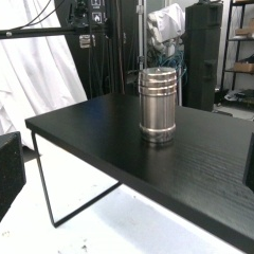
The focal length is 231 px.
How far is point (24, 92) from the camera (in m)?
1.795
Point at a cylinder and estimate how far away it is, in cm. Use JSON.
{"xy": [158, 105], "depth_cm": 24.8}
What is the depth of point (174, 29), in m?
2.598
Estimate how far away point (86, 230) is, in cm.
42.7
